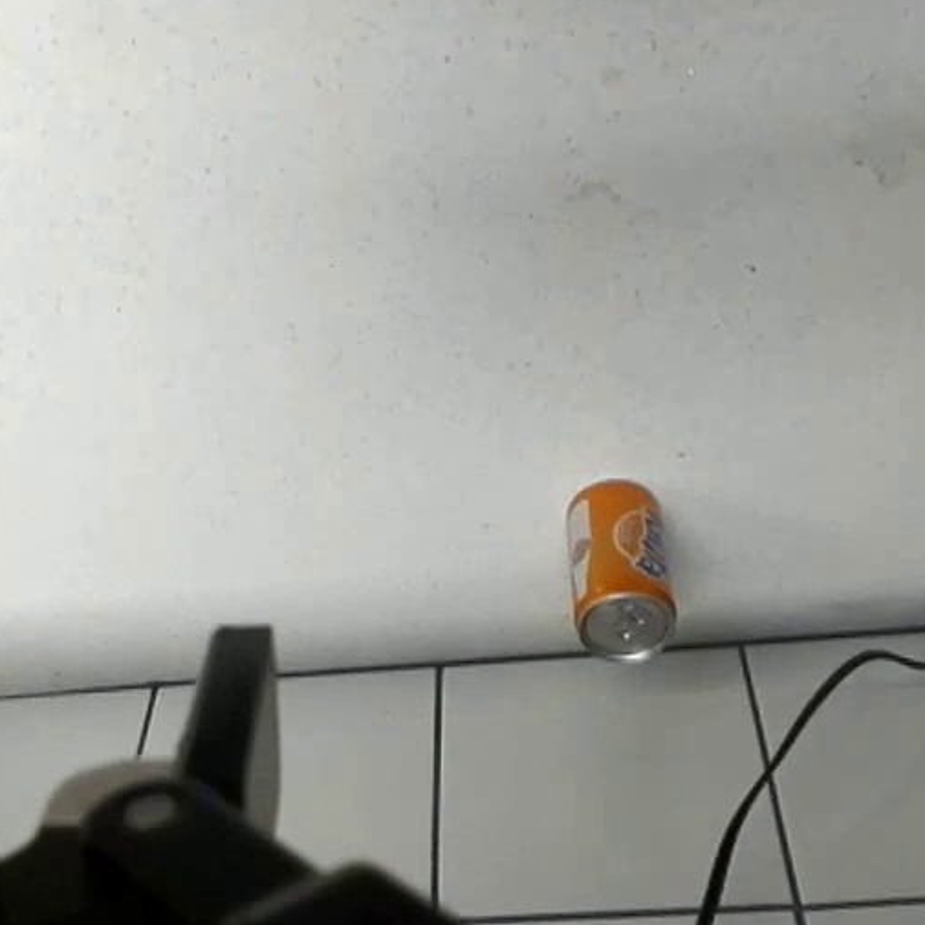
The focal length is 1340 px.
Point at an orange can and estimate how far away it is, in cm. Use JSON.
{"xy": [618, 557], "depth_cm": 75.0}
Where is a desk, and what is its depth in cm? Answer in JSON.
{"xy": [116, 332], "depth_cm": 75.5}
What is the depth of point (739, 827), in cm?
75.9
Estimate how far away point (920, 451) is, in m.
0.759
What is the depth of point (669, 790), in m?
0.788
